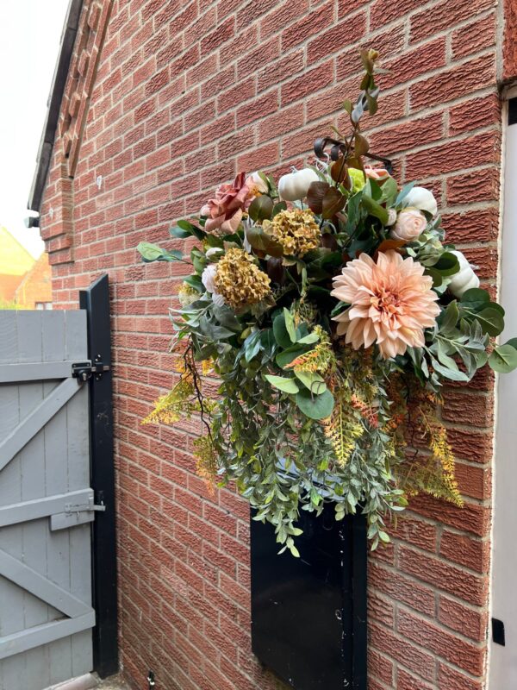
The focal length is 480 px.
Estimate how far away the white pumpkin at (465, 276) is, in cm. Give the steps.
Edge pixels: (459, 251), (459, 297)
Real span ≈ 8.9 cm
Span in the image = 297 − 251 = 46 px
Distance = focal length × real span / span in the image = 480 × 8.9 / 46 = 92.9 cm
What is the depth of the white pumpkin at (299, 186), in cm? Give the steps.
Edge pixels: (278, 180), (319, 180)
Real span ≈ 7.3 cm
Span in the image = 319 − 278 = 41 px
Distance = focal length × real span / span in the image = 480 × 7.3 / 41 = 85.5 cm
